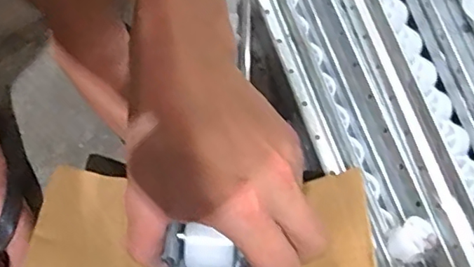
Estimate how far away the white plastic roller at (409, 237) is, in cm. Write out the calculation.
Endpoints: (390, 256), (432, 226)
Real span ~ 4.3 cm
Span in pixels = sqrt((432 - 390)**2 + (256 - 226)**2) = 52 px
Focal length ~ 540 px
Distance = focal length * real span / span in pixels = 540 * 4.3 / 52 = 44.7 cm
